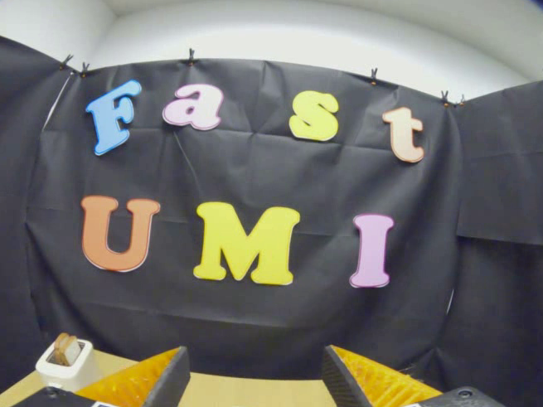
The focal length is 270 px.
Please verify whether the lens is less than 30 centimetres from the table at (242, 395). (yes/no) no
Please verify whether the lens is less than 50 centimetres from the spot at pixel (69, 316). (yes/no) no
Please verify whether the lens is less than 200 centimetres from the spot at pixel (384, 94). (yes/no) yes
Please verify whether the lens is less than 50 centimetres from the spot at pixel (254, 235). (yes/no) no
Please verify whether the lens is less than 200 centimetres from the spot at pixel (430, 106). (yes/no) yes
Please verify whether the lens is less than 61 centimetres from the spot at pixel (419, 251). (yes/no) no
